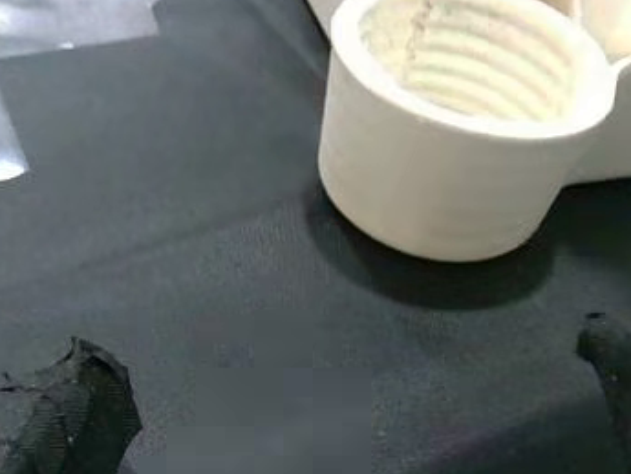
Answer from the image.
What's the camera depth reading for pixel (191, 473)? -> 129 mm
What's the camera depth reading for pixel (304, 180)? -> 187 mm
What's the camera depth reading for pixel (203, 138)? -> 192 mm
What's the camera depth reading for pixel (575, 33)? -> 167 mm
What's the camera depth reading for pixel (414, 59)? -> 181 mm
